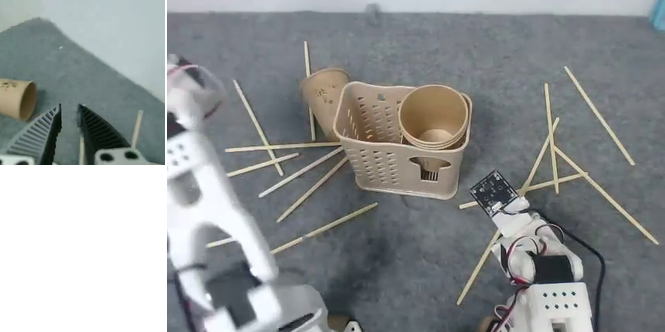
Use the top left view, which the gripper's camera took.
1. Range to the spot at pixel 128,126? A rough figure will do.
about 35 cm
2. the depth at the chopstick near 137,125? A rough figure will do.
about 36 cm
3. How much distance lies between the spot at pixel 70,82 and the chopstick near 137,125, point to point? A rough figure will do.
about 18 cm
